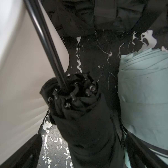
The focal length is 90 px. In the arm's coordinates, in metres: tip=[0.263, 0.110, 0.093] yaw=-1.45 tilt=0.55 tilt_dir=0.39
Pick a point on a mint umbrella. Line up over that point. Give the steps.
Mint umbrella: at (147, 101)
Going straight down, the gripper lands at: (91, 117)
Gap right in the picture ≈ 0.073 m
Gap up in the picture ≈ 0.033 m
Picture right, in the arm's axes = (cos(yaw), sin(yaw)) = (cos(-1.45), sin(-1.45)) = (0.121, -0.993)
Picture up, in the arm's axes = (-sin(yaw), cos(yaw)) = (0.993, 0.121)
Move = gap right · picture right + gap up · picture up = 0.073 · (0.121, -0.993) + 0.033 · (0.993, 0.121) = (0.042, -0.068) m
Goal = tip + move = (0.263, 0.110) + (0.042, -0.068) = (0.305, 0.042) m
Length of the move = √(0.042² + (-0.068)²) = 0.080 m
Lined up before the move (within 0.02 m)? 0.080 ≥ 0.02, so no
